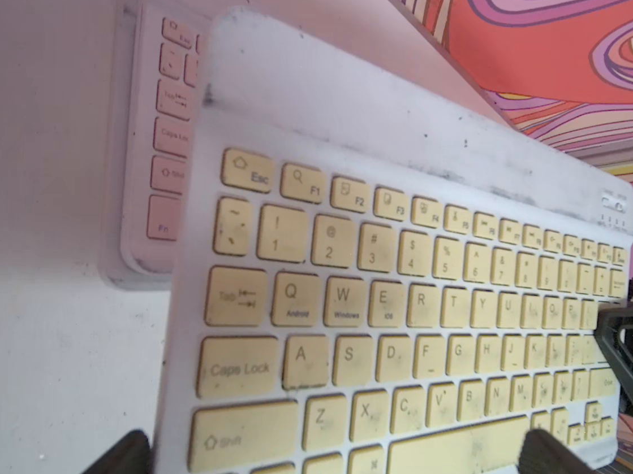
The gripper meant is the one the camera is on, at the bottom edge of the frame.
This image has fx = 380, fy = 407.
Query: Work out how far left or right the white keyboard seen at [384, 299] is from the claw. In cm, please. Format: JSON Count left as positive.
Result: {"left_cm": -1.8}
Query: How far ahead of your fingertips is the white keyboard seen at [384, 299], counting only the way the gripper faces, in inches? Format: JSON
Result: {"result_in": 1.9}
